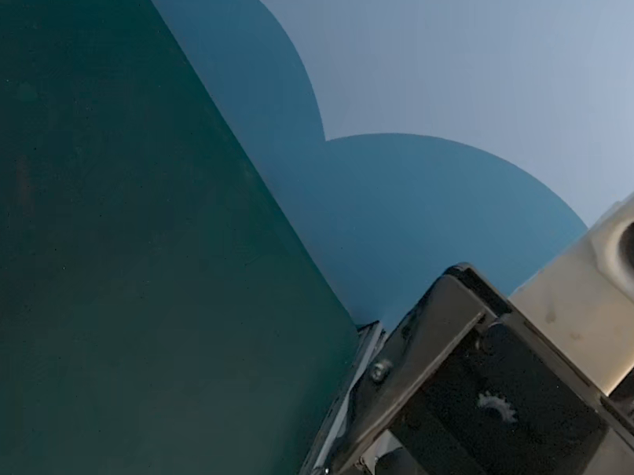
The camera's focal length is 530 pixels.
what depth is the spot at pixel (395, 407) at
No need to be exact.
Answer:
Roughly 164 mm
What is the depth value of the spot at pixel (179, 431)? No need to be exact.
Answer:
Roughly 439 mm
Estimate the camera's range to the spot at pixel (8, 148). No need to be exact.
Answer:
Roughly 426 mm
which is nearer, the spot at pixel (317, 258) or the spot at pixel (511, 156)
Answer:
The spot at pixel (511, 156)
